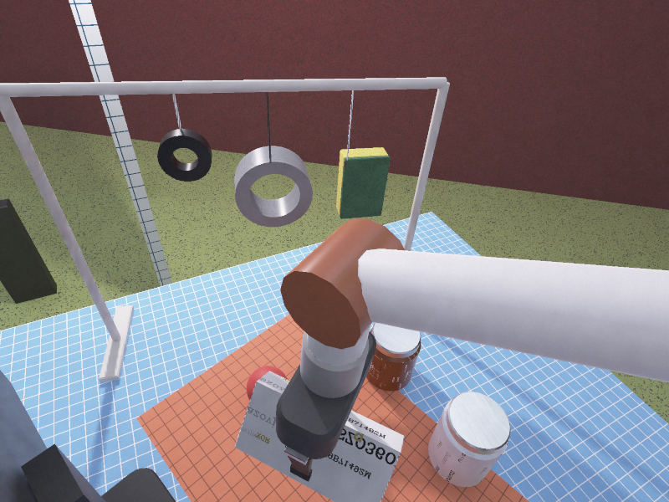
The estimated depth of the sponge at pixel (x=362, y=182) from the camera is 623 mm.
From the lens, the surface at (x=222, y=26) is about 2523 mm away.
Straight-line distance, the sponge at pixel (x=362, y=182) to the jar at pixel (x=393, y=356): 273 mm.
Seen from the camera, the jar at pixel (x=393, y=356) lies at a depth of 635 mm.
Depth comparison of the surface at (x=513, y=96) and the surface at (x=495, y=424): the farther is the surface at (x=513, y=96).
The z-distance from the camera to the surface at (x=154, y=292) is 839 mm.
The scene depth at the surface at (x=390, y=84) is 525 mm.
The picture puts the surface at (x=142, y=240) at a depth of 2273 mm.
